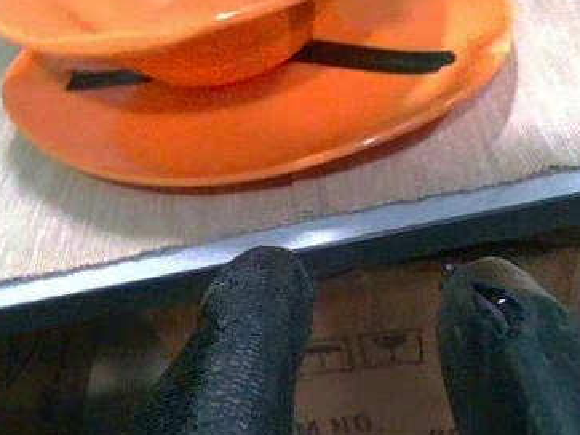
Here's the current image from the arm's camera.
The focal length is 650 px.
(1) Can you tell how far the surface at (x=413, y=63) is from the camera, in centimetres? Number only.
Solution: 25.2
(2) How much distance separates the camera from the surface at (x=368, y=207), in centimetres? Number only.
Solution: 22.1
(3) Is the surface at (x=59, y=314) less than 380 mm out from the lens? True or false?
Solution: true
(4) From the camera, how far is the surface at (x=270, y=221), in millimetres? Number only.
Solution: 227
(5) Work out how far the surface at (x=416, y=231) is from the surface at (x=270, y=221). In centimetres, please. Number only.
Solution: 5.0
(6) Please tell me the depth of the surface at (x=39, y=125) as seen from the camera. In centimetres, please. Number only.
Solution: 26.8
